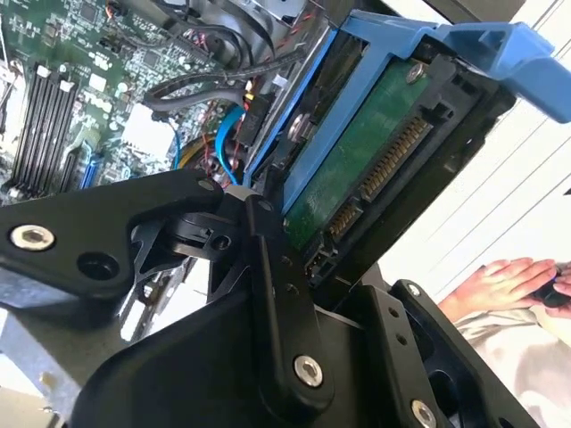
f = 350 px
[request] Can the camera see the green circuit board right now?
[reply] Yes.
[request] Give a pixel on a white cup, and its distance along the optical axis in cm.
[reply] There isn't a white cup in this view.
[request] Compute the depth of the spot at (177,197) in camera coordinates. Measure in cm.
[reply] ~9.7 centimetres.
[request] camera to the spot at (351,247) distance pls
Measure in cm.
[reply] ~10.4 centimetres.
